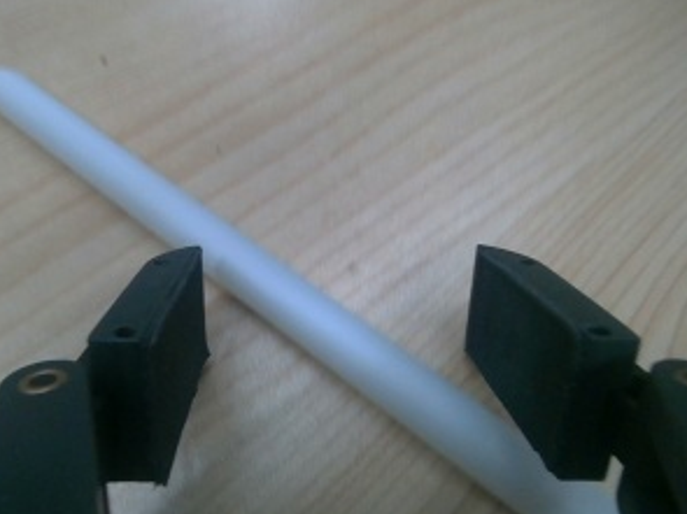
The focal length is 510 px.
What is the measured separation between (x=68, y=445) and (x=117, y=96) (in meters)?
0.114

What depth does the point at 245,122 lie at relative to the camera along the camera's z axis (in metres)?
0.137

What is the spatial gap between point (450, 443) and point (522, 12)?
0.436ft

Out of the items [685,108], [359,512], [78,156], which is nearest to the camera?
[359,512]

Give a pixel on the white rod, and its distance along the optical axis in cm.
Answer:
(259, 287), 11.2 cm

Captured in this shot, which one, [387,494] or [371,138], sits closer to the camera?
[387,494]

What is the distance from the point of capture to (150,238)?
121 mm

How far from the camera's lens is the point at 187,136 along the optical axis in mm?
133

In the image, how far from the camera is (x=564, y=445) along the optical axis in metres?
0.076

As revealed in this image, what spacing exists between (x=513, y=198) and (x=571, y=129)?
30mm

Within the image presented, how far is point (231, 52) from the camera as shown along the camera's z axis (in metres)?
0.147

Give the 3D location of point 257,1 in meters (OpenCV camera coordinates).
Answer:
(-0.027, -0.081, 0.157)

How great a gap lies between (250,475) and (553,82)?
0.134 meters

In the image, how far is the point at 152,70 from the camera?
141 millimetres

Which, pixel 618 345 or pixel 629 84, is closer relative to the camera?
pixel 618 345

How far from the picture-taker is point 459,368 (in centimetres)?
11.0

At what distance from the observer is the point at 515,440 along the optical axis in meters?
0.089

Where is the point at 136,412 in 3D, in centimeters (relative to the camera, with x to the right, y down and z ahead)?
(-2.8, 2.1, 6.5)
